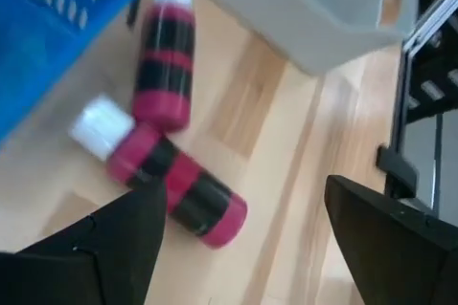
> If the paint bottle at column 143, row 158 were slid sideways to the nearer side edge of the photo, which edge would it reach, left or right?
Left
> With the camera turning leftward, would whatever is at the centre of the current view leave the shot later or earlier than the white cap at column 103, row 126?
Earlier
